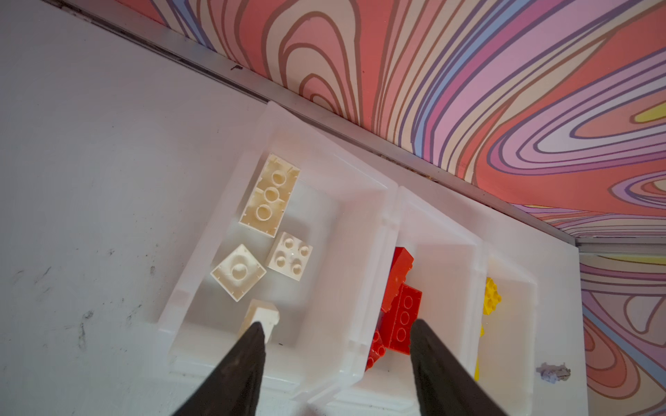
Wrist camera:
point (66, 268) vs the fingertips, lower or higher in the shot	Higher
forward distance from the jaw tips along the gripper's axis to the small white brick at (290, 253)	0.106 m
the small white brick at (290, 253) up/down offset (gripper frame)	Down: 0.043 m
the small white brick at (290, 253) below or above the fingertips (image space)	Above
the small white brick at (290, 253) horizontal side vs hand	Left
